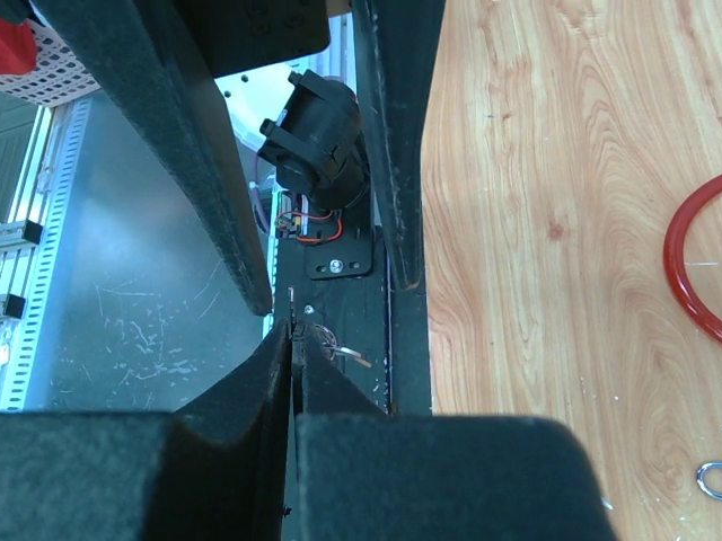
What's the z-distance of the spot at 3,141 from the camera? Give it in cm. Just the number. 221.7
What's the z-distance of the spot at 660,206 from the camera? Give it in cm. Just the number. 42.0
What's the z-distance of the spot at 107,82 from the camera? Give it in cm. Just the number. 9.2
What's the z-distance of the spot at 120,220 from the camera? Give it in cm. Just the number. 61.2
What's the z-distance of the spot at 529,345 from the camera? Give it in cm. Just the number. 41.5
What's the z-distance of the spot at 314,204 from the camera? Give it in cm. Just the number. 49.6
